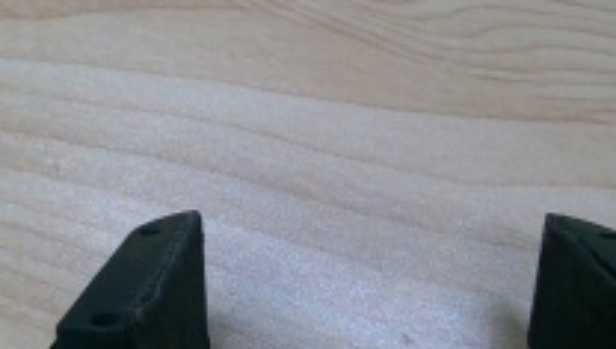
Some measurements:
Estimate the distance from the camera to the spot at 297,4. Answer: 153 mm
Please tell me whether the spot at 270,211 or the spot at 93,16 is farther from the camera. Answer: The spot at 93,16
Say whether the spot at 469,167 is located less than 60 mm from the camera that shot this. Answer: No
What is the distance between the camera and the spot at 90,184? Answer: 125 mm
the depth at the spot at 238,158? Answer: 128 mm
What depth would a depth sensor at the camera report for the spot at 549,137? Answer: 130 mm
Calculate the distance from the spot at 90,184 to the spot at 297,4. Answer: 64 mm
